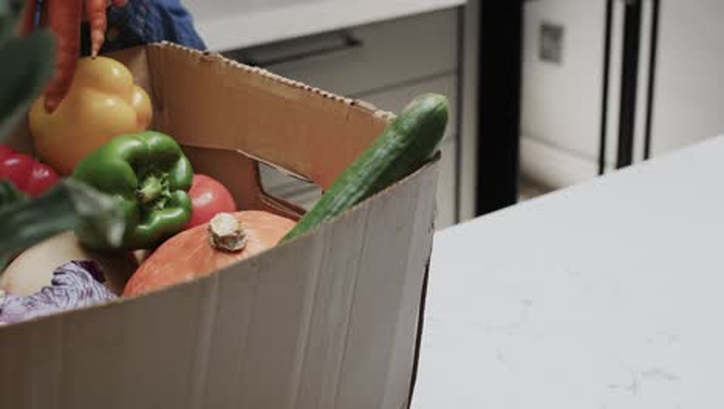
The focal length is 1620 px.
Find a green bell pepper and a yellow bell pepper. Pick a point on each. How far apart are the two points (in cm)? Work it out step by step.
Green bell pepper: pixel (140, 188), depth ≈ 129.4 cm
Yellow bell pepper: pixel (88, 113), depth ≈ 131.6 cm
Offset across the image ≈ 7.5 cm
Depth offset = 131.6 − 129.4 = 2.2 cm
Distance = √(offset across the image² + depth offset²) = √(7.5² + 2.2²) = 7.8 cm
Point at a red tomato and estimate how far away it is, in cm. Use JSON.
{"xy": [208, 200], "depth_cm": 130.9}
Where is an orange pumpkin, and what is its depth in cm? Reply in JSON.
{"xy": [208, 250], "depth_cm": 112.6}
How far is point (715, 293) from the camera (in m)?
1.374
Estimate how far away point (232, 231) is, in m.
1.118
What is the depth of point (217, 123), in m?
1.303
